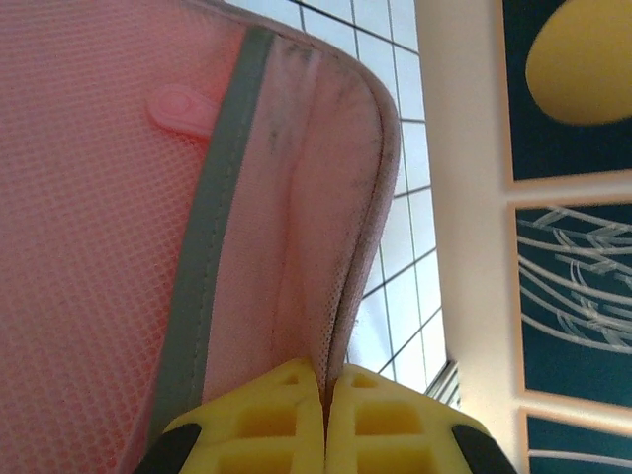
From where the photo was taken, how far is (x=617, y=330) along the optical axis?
570 mm

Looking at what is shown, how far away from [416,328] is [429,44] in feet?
1.494

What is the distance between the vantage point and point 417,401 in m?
0.071

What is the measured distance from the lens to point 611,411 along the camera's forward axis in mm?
591

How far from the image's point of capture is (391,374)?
49.8 centimetres

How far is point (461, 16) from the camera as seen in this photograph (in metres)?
0.609

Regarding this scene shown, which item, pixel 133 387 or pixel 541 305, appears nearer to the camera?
pixel 133 387

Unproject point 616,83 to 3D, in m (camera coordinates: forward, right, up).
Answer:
(0.526, 0.405, 0.206)

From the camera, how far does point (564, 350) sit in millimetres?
613

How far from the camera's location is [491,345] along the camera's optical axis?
67.4 cm

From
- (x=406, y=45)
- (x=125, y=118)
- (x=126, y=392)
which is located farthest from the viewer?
(x=406, y=45)

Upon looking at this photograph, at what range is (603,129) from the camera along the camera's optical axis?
0.541 metres

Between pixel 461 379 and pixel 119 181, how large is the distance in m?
0.734

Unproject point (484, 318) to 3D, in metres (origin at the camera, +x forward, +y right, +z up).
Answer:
(0.671, 0.289, -0.140)

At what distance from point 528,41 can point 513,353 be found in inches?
19.34

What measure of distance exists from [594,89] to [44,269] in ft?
2.190

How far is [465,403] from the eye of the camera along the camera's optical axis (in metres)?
0.719

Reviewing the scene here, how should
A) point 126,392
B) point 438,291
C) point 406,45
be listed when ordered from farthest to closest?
point 438,291
point 406,45
point 126,392

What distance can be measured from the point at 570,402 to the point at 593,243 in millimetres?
260

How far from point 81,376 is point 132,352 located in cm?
1.3

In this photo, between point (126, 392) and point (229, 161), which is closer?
point (126, 392)

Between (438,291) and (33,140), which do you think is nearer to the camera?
(33,140)

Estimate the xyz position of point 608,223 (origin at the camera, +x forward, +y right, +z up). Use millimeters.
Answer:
(556, 418, 20)
